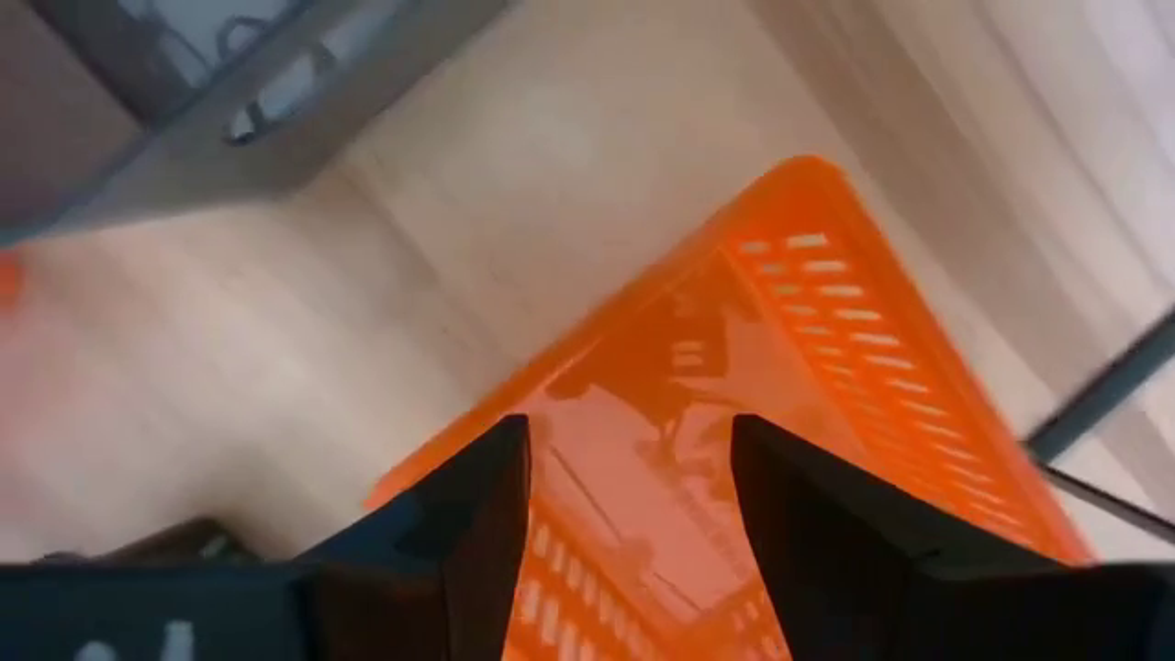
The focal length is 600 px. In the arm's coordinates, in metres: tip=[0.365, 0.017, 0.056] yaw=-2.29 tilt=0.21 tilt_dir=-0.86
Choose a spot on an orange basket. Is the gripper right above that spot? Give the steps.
Orange basket: at (735, 384)
Going straight down, the gripper lands at: (613, 364)
Gap right in the picture ≈ 0.036 m
Gap up in the picture ≈ -0.007 m
Picture right, in the arm's axes = (cos(yaw), sin(yaw)) = (cos(-2.29), sin(-2.29)) = (-0.659, -0.752)
Picture up, in the arm's axes = (-sin(yaw), cos(yaw)) = (0.752, -0.659)
Move = gap right × picture right + gap up × picture up = 0.036 × (-0.659, -0.752) + (-0.007) × (0.752, -0.659) = (-0.029, -0.022) m
New position = tip + move = (0.365, 0.017) + (-0.029, -0.022) = (0.336, -0.005) m
Length of the move = √((-0.029)² + (-0.022)²) = 0.036 m
Lined up (within 0.02 m)? 0.036 ≥ 0.02, so no
